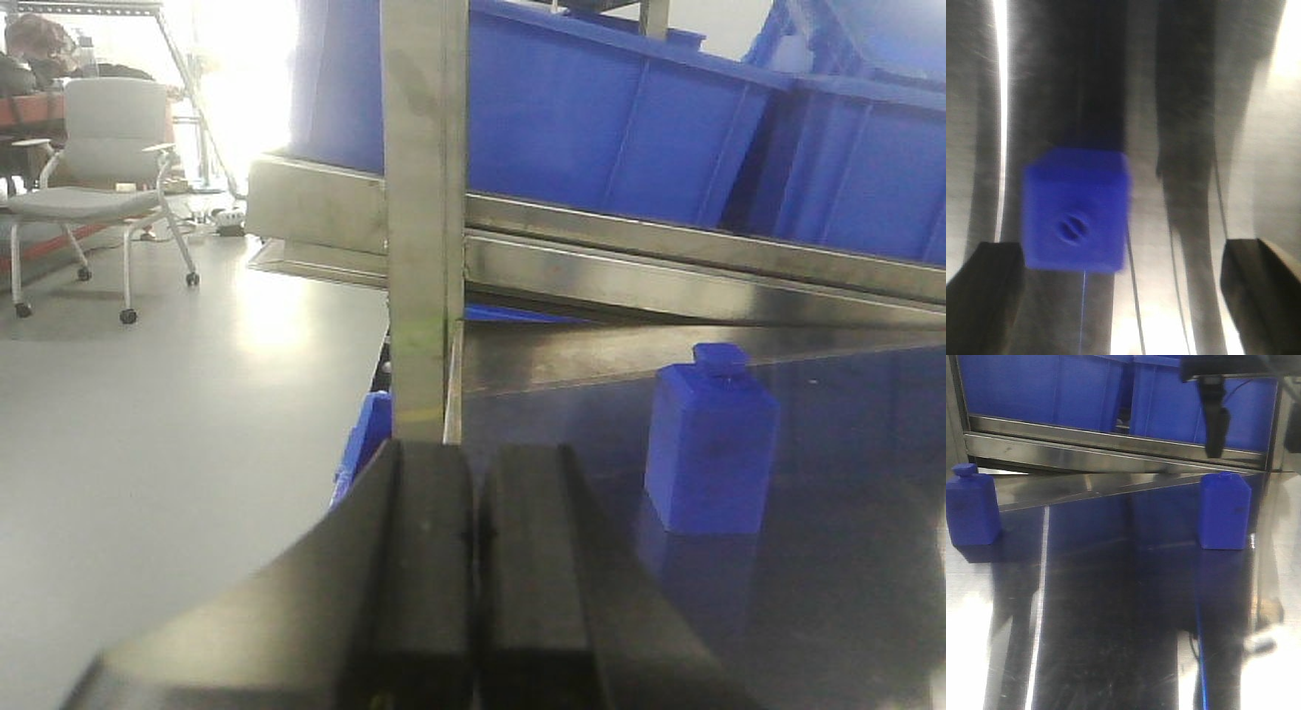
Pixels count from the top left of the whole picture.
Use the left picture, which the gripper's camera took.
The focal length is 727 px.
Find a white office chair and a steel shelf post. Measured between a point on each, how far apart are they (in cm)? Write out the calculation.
White office chair: pixel (102, 163), depth ≈ 286.0 cm
Steel shelf post: pixel (425, 222), depth ≈ 59.2 cm
Offset across the image ≈ 146.1 cm
Depth offset = 286.0 - 59.2 = 226.8 cm
Total distance = sqrt(offset across the image^2 + depth offset^2) = sqrt(146.1^2 + 226.8^2) = 269.8 cm
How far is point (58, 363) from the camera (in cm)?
237.8
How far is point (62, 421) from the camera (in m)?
2.003
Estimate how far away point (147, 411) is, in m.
2.045
